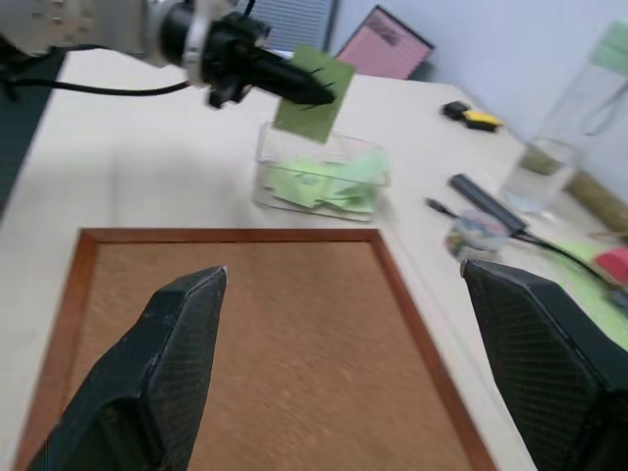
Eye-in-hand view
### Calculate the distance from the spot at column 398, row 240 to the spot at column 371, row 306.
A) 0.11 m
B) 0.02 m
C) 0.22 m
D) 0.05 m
A) 0.11 m

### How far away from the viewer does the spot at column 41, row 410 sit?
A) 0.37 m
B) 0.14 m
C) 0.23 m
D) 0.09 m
C) 0.23 m

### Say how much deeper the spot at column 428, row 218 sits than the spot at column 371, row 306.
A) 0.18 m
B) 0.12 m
B) 0.12 m

